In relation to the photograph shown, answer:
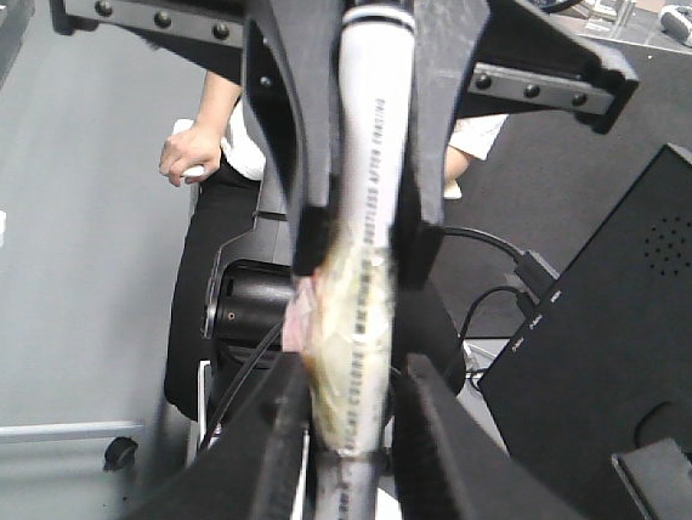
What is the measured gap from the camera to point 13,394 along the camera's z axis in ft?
4.41

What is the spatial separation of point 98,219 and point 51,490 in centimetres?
86.1

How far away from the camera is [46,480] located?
4.029 ft

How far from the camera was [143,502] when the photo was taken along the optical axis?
6.8cm

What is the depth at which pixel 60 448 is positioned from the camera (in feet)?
4.20

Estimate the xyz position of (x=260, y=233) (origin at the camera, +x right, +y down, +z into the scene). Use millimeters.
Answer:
(-74, -23, 520)

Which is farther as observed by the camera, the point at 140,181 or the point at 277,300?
the point at 140,181

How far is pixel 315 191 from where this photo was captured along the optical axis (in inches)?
4.48

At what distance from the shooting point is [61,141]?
2.09 m

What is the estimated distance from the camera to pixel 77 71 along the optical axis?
8.196ft

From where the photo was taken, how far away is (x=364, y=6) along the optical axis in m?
0.13

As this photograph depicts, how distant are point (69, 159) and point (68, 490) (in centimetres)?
118.8

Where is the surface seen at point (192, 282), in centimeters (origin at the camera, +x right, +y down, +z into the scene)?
(-25.2, 3.6, 99.3)

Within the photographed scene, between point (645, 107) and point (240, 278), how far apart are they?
3.831 feet

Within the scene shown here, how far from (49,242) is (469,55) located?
1797mm

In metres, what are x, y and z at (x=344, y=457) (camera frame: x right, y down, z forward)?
(0.000, 0.035, 0.108)

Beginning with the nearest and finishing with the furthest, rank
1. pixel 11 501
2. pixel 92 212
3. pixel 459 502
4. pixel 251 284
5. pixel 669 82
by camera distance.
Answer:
pixel 459 502
pixel 251 284
pixel 11 501
pixel 669 82
pixel 92 212

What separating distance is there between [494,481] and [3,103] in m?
2.53

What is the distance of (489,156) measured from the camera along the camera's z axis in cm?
129.0

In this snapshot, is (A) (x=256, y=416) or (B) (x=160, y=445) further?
(B) (x=160, y=445)

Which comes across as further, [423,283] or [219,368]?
[219,368]

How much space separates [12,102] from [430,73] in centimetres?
247.6

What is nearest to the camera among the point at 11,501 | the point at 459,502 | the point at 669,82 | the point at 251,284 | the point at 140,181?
the point at 459,502
